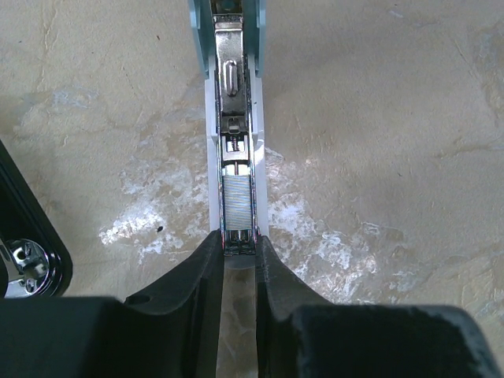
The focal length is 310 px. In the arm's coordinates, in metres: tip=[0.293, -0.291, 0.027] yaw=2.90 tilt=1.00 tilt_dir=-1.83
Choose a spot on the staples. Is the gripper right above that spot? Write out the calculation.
Staples: at (236, 206)
Going straight down, the gripper lands at: (240, 242)
Offset right in the picture: about -0.002 m
Offset up in the picture: about 0.016 m
Picture right, in the arm's axes = (cos(yaw), sin(yaw)) = (cos(2.90), sin(2.90)) = (-0.971, 0.239)
Picture up, in the arm's axes = (-sin(yaw), cos(yaw)) = (-0.239, -0.971)
Move = offset right * picture right + offset up * picture up = -0.002 * (-0.971, 0.239) + 0.016 * (-0.239, -0.971) = (-0.002, -0.016) m
Target = tip + move = (0.293, -0.291) + (-0.002, -0.016) = (0.291, -0.307) m
Distance to move = sqrt((-0.002)^2 + (-0.016)^2) = 0.016 m
Lined up (within 0.02 m)? 0.016 < 0.02, so yes
